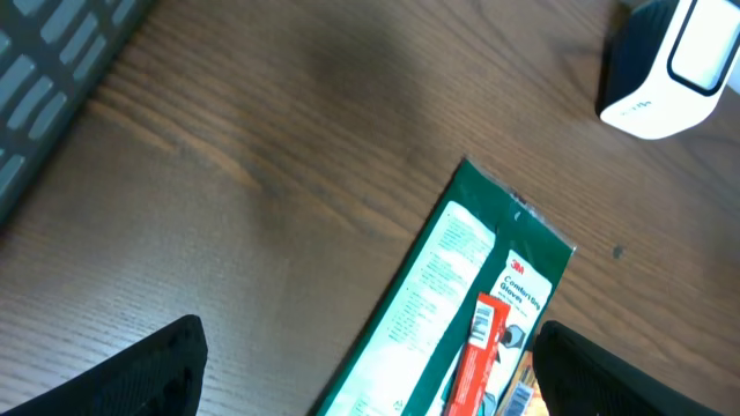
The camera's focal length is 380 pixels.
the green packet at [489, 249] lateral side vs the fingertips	Right
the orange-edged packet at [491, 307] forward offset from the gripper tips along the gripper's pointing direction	17 cm
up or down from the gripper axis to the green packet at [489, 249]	Down
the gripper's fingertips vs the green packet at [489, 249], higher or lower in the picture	Lower
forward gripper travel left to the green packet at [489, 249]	19 cm
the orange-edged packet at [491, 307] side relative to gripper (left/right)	Right
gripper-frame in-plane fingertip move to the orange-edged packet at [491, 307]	10 cm right and 13 cm down
